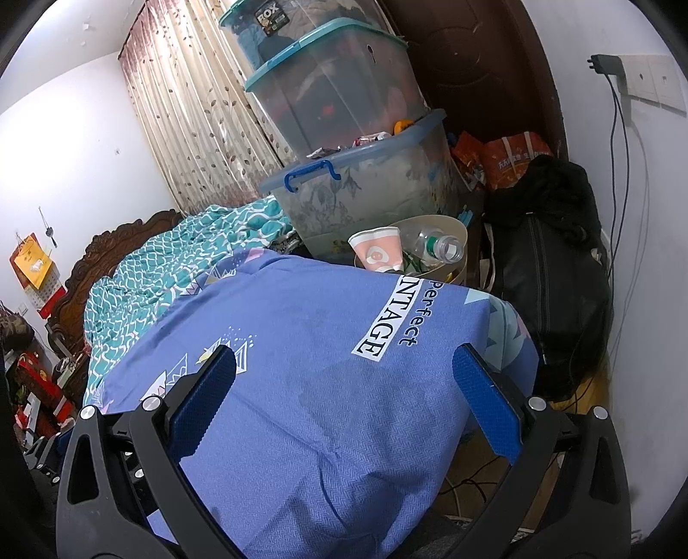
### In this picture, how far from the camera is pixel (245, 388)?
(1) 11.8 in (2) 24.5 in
(1) 11.8 in

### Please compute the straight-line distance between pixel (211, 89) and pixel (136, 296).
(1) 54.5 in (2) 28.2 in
(1) 54.5 in

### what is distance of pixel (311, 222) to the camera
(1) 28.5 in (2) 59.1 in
(1) 28.5 in

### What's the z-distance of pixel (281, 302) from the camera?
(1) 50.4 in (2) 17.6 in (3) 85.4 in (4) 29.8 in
(2) 17.6 in

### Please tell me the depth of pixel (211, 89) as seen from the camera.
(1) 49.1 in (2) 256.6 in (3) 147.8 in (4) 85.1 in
(1) 49.1 in

